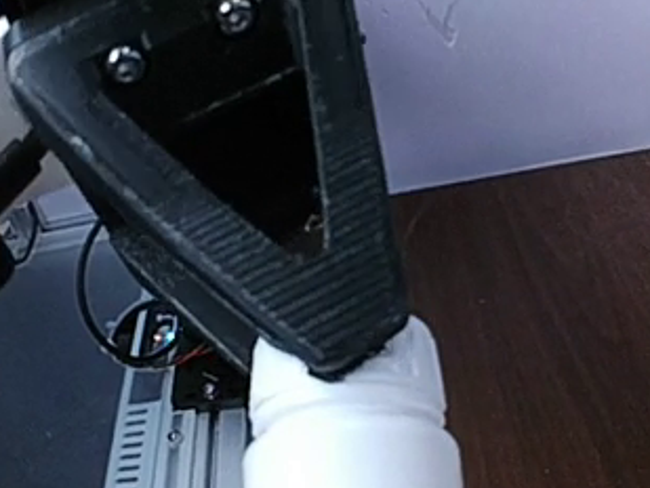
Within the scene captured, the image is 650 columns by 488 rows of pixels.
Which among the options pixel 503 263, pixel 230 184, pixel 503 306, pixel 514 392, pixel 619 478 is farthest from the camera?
pixel 503 263

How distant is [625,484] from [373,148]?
1.349 feet

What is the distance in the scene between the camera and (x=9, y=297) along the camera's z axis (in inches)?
28.00

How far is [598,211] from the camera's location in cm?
65.1

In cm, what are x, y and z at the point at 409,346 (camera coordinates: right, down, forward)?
(1.2, 1.4, 9.9)

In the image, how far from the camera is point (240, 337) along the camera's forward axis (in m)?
0.128

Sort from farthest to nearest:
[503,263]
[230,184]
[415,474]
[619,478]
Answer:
[503,263], [619,478], [230,184], [415,474]

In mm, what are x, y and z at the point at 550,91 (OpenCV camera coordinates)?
(244, -165, 737)

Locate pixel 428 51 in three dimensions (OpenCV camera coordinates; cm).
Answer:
(10.5, -19.7, 70.8)

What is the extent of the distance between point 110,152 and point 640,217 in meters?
0.619

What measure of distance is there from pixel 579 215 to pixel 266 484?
61.6 centimetres

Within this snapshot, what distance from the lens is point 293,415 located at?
0.092m

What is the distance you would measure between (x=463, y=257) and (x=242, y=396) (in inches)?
9.25

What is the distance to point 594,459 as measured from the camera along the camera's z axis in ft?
1.469

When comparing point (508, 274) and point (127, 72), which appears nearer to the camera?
point (127, 72)

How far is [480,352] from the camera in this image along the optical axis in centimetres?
54.7

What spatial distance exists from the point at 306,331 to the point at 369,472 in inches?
0.81

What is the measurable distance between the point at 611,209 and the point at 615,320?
152 mm

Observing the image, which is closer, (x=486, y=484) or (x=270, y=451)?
(x=270, y=451)

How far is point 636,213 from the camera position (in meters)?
0.636

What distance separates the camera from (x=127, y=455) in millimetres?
523

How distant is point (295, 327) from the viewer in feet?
0.311

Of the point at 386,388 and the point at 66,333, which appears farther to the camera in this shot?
the point at 66,333
